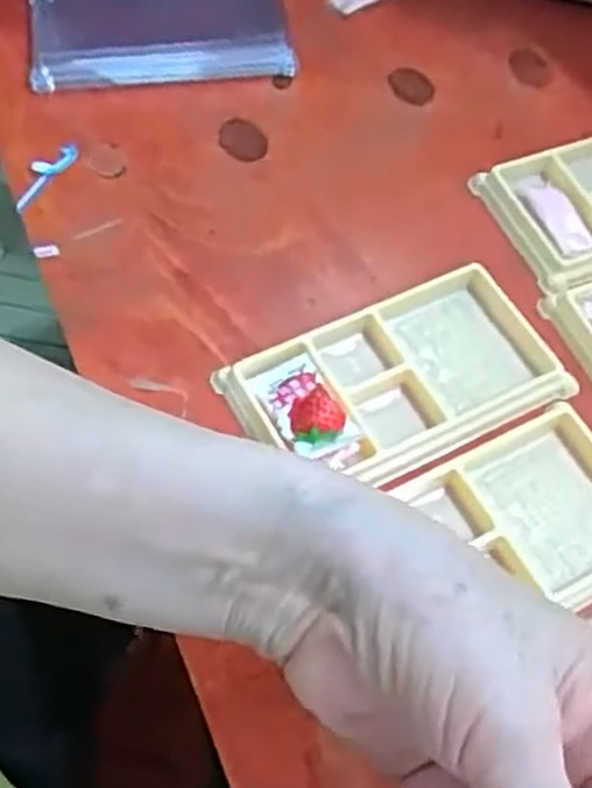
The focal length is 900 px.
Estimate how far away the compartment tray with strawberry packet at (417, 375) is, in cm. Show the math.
Edges: (248, 437), (525, 317)
Actual span: about 12.9 cm
Span in the image = sqrt((525 - 248)^2 + (437 - 317)^2) = 302 px
Depth = focal length * actual span / span in the image = 900 * 12.9 / 302 = 38.4 cm
